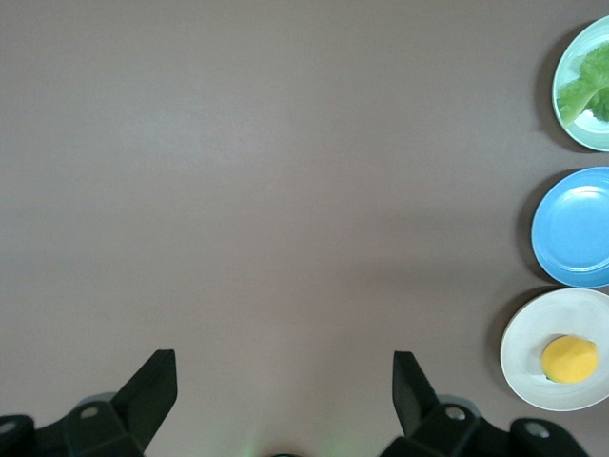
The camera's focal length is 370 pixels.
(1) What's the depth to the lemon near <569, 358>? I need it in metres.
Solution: 0.599m
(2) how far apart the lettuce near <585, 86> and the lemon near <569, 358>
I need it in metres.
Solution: 0.432m
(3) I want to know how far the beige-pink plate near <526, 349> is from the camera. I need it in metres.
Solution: 0.643m
